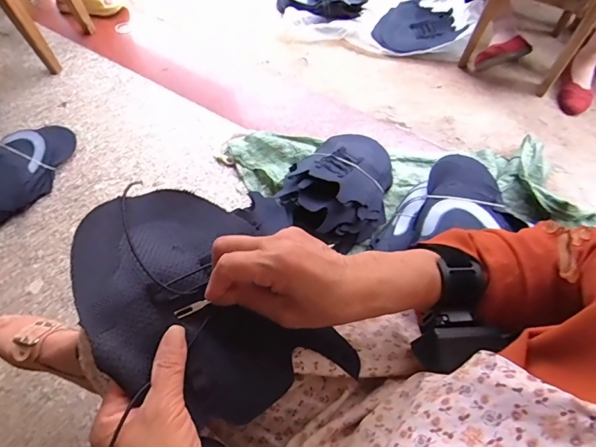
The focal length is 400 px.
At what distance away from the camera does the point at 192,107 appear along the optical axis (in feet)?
3.710

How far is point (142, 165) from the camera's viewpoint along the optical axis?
103.9 cm

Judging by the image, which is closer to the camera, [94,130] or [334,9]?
[94,130]

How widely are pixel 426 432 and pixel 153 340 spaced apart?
0.194 m

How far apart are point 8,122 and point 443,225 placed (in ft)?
3.960

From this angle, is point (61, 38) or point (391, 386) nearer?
point (391, 386)

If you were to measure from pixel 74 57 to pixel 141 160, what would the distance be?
0.502 m

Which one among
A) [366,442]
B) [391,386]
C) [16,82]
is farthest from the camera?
[16,82]

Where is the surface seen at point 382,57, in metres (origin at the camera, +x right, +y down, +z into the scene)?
(0.269, -0.536, 1.297)

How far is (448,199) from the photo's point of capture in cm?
85.3

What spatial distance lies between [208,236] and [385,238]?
0.614 m

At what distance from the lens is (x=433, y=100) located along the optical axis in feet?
3.807

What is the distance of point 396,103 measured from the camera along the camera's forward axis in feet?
3.794

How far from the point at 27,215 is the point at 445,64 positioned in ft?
4.217

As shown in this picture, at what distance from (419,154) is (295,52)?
1.823 feet

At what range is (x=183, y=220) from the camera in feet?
1.189

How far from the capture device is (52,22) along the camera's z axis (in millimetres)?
1307

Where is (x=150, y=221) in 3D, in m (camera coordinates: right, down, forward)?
(-0.130, -0.002, 0.347)

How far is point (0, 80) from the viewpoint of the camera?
1.197 meters

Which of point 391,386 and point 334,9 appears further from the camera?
point 334,9

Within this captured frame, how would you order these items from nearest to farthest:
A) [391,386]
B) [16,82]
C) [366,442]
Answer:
1. [366,442]
2. [391,386]
3. [16,82]

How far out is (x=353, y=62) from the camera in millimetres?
1267

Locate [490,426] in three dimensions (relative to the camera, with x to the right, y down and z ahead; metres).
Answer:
(0.108, 0.115, 0.232)
